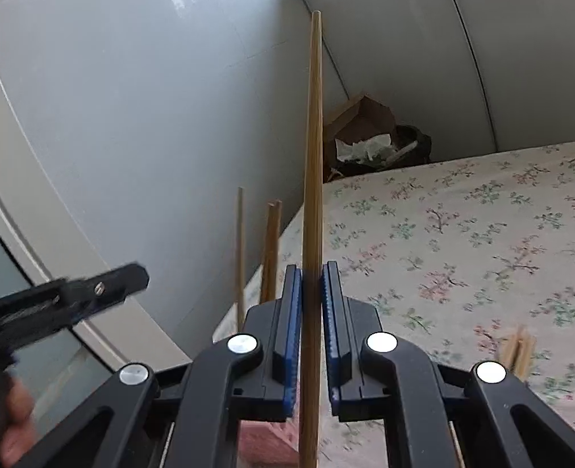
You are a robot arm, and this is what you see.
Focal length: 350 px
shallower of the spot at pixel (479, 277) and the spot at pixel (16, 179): The spot at pixel (16, 179)
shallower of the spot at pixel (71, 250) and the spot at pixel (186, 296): The spot at pixel (71, 250)
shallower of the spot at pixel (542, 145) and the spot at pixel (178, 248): The spot at pixel (178, 248)
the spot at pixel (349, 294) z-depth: 0.417 m
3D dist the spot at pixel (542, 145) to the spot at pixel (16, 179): 1.082 m
